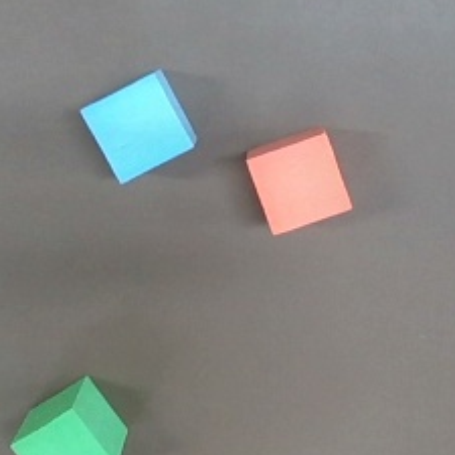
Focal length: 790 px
If the blue block at (138,126) tows the orange cube at (296,172) behind it, which way is the pair heading in the image, left or right?
Answer: Left
Would the left-right distance between the orange cube at (296,172) and the blue block at (138,126) start shrinking if the orange cube at (296,172) rolled toward the left of the picture?
Answer: Yes
